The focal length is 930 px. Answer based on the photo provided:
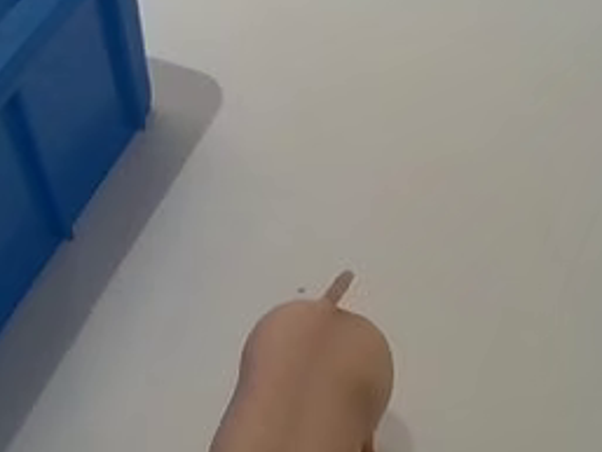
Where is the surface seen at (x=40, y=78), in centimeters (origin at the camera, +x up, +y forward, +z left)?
(3.5, 21.7, 6.2)

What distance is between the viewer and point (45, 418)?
0.216 m

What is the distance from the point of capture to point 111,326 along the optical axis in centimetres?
23.4

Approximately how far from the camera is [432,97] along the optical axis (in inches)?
11.52

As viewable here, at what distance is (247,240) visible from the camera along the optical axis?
254mm

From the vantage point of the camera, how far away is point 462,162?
10.76 inches

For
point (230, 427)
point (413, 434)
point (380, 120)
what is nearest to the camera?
point (230, 427)

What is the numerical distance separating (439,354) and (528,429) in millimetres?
28

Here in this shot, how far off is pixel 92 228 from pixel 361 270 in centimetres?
7.6

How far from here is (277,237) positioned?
25.4 cm

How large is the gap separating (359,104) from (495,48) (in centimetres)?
5.1

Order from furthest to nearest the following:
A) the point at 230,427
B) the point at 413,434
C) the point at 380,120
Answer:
the point at 380,120
the point at 413,434
the point at 230,427

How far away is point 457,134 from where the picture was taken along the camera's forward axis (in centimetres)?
28.1

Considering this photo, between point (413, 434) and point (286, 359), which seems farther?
point (413, 434)

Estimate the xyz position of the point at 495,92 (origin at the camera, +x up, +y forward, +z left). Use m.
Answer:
(0.041, 0.294, -0.059)

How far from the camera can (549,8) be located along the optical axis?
1.054 ft

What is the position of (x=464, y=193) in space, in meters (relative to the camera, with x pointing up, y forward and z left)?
(0.009, 0.265, -0.045)

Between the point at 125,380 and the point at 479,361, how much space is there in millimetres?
86

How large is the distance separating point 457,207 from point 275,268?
55 mm

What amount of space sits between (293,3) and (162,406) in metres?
0.166

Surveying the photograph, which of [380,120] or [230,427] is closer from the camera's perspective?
[230,427]

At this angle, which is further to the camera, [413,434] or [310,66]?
[310,66]

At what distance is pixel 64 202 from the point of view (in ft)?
0.813
